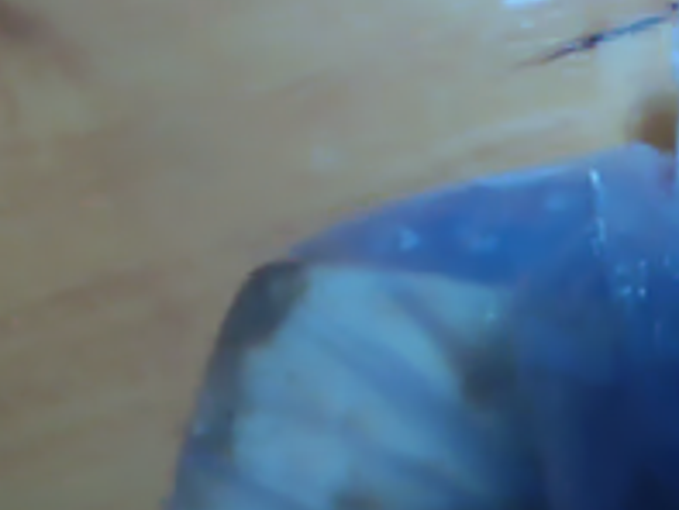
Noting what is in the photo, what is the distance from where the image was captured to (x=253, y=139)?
1.259 ft

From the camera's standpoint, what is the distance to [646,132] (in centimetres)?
37.2

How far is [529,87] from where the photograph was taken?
1.228ft

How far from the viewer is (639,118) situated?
1.220 feet

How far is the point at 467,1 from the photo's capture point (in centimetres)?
37.3

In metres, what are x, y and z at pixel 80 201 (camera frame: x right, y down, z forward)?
(-0.062, -0.013, 0.391)

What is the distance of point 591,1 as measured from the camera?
369mm

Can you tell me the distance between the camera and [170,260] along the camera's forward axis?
15.37 inches

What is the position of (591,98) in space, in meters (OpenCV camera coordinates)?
(0.061, -0.038, 0.373)

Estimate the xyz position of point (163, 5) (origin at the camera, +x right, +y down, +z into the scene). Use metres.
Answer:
(-0.042, -0.060, 0.381)

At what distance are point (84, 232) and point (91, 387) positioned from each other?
0.038 m

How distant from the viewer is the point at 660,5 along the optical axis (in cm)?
36.7

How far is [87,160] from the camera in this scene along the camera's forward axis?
389 mm
